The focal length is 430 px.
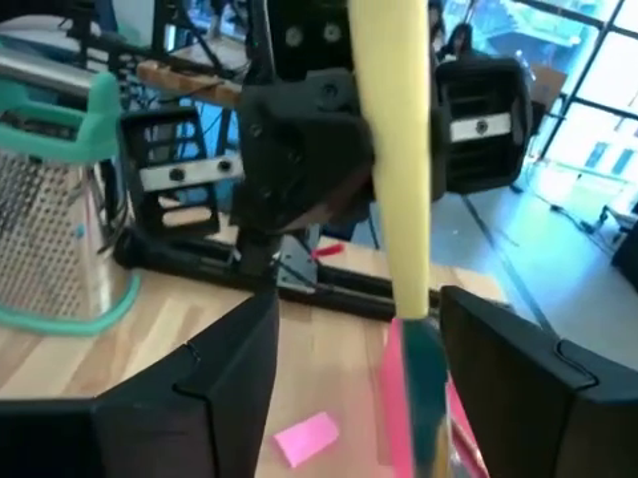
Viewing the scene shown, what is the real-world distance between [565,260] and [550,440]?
350.0cm

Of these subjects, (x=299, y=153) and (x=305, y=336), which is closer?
(x=299, y=153)

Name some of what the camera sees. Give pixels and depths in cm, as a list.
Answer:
- handle (388, 159): 11.6 cm

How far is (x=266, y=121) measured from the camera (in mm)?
168

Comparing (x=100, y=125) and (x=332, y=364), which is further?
(x=332, y=364)

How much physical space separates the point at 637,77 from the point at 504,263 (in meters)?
2.70

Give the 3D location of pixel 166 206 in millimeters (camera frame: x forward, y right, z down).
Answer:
(192, -67, -14)

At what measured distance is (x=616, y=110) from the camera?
13.525 feet

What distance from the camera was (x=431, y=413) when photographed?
12.7 cm

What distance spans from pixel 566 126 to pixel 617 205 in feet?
3.02

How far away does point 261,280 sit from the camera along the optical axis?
21.51 inches

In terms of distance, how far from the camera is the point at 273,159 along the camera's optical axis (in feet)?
0.56

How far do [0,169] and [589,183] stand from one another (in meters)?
5.08

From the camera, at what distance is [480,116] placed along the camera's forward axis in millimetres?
203

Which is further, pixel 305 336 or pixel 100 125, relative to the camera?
pixel 305 336

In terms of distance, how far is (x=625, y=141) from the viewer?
417.2cm

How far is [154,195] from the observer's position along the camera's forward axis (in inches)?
7.47

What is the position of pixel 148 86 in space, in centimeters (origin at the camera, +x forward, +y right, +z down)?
(154.1, -60.6, -54.0)
